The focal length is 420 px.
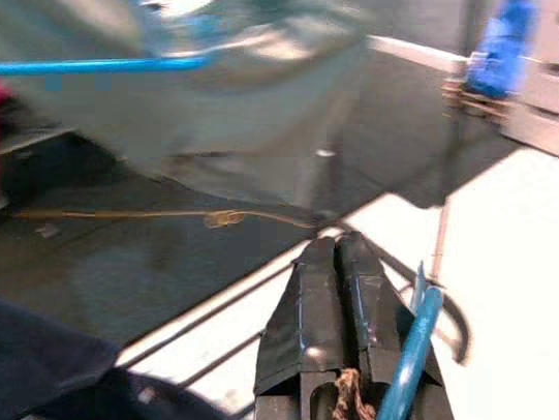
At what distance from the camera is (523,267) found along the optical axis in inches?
37.96

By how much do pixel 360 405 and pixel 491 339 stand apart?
921 millimetres

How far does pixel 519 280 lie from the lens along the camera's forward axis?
940 mm

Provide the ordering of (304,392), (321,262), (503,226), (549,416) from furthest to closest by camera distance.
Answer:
(503,226) → (549,416) → (321,262) → (304,392)

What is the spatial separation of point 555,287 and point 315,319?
1.054 meters

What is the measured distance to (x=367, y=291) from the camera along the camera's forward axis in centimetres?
7.4

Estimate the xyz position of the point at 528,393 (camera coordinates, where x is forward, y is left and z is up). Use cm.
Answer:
(76.2, -45.7, -33.7)

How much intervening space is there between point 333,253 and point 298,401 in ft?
0.110

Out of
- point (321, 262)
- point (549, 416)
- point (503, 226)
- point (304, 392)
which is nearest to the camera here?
point (304, 392)

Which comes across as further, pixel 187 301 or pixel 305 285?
pixel 187 301

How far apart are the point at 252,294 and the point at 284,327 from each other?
35.73 inches

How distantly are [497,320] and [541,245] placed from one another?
266 millimetres

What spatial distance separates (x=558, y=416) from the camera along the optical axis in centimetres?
72.8

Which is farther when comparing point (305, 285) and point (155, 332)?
point (155, 332)

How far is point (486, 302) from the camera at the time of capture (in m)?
0.910

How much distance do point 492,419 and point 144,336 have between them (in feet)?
2.262

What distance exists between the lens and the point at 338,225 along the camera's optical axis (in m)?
1.097

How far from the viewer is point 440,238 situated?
1054 millimetres

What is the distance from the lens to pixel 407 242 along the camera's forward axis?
3.460ft

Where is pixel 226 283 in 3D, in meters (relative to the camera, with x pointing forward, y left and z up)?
(0.985, 0.122, -0.171)

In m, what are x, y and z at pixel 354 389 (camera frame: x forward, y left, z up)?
(0.062, -0.011, -0.026)

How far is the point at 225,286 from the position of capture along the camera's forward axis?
981mm

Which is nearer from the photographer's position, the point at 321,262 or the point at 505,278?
the point at 321,262
